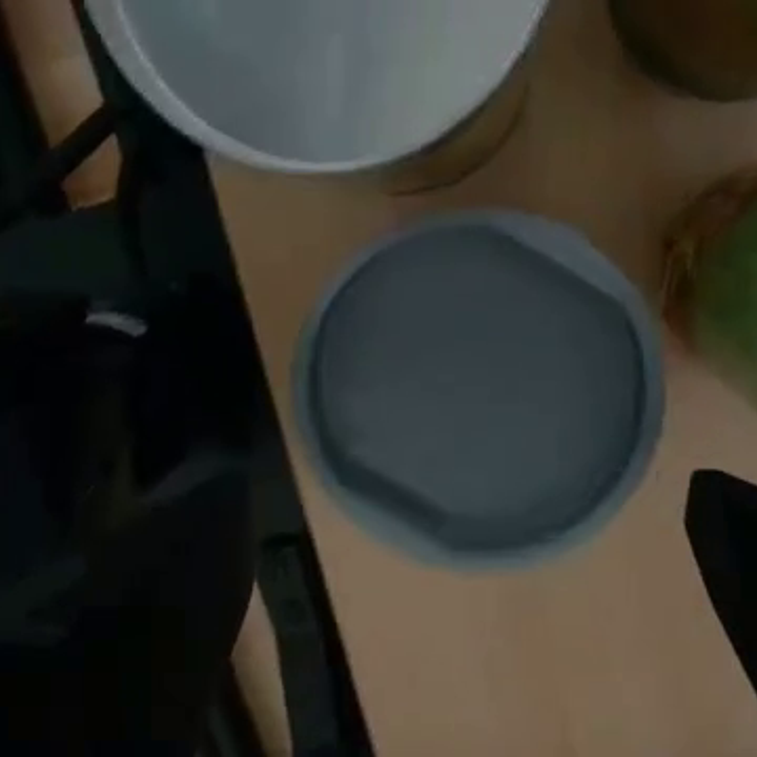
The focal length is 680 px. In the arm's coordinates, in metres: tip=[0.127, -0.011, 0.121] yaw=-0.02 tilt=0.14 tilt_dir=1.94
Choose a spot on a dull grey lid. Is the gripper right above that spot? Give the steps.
Dull grey lid: pixel (478, 377)
Where the gripper would land: (484, 460)
Offset right in the picture ≈ -0.001 m
Offset up in the picture ≈ 0.016 m
Picture right, in the arm's axes = (cos(yaw), sin(yaw)) = (cos(-0.02), sin(-0.02)) = (1.000, -0.020)
Picture up, in the arm's axes = (-sin(yaw), cos(yaw)) = (0.020, 1.000)
Move = offset right × picture right + offset up × picture up = -0.001 × (1.000, -0.020) + 0.016 × (0.020, 1.000) = (-0.001, 0.016) m
Target = tip + move = (0.127, -0.011) + (-0.001, 0.016) = (0.126, 0.005) m
Distance to move = √((-0.001)² + 0.016²) = 0.016 m
Lined up (within 0.02 m)? 0.016 < 0.02, so yes
